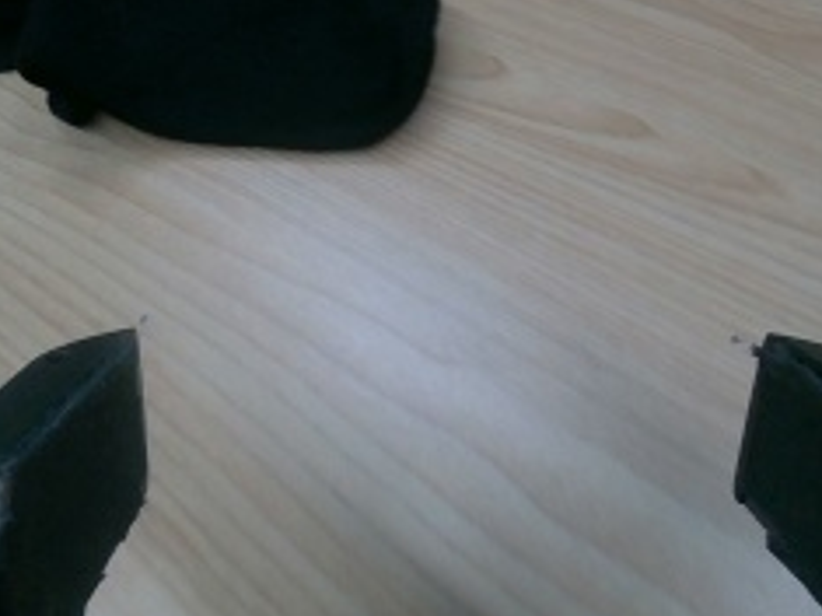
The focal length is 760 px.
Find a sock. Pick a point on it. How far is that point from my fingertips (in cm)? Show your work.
Where the fingertips would meet: at (426, 383), depth ~ 11.2 cm
Sock: at (239, 36), depth ~ 24.0 cm
Ahead = object depth - fingertip depth = 24.0 - 11.2 = 12.8 cm
Right of the fingertips ~ -4.9 cm
Down from the fingertips ~ -10.2 cm
Straight-line distance = sqrt(ahead**2 + right**2 + down**2) = sqrt(12.8**2 + (-4.9)**2 + (-10.2)**2) = 17.1 cm
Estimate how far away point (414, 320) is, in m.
0.20
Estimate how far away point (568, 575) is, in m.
0.16
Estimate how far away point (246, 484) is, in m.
0.18
